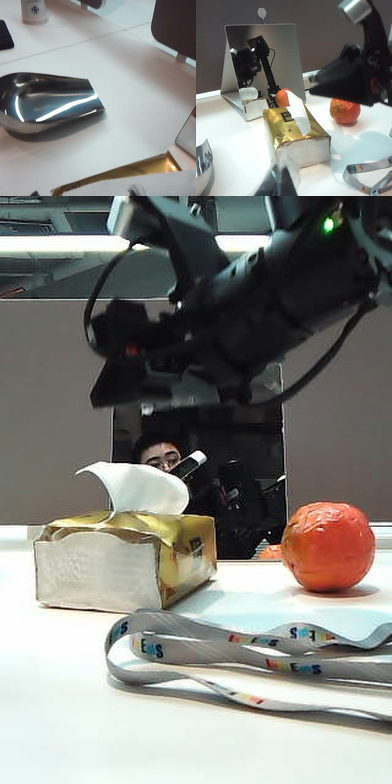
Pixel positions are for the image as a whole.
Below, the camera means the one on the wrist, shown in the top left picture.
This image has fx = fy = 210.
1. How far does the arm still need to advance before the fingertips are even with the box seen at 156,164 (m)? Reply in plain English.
Along the gripper's pointing direction, the box seen at 156,164 lies ahead of the fingertips by 0.099 m.
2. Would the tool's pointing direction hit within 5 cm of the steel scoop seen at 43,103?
no
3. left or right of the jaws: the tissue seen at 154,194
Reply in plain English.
In this image, the tissue seen at 154,194 sits on the gripper's right.
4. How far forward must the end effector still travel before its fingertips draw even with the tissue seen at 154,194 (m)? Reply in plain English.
To be level with the tissue seen at 154,194, the gripper must still advance 0.039 m.
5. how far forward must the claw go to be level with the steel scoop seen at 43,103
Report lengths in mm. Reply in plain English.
Along where the gripper points, the separation between its tips and the steel scoop seen at 43,103 is 228 mm.
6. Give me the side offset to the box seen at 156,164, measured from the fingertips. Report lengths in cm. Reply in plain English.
In the left-right direction, the box seen at 156,164 is displaced from the claw by 5.9 cm right.
